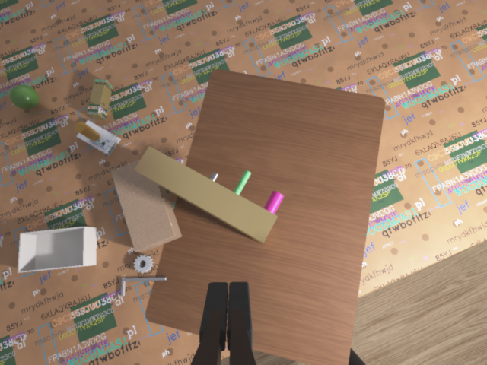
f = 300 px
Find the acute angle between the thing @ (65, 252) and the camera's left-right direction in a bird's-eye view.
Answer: 6 deg
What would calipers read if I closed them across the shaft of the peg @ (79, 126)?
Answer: 18 millimetres
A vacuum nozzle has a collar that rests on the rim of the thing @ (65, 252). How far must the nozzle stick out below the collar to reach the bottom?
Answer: 33 millimetres
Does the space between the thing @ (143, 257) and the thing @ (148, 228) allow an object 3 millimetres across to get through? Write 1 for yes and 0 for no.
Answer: 1
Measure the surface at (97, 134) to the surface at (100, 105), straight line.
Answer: 52 millimetres
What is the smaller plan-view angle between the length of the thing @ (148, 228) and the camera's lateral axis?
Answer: 68 deg
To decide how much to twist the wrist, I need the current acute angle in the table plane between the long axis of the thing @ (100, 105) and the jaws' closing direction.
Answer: 83 deg
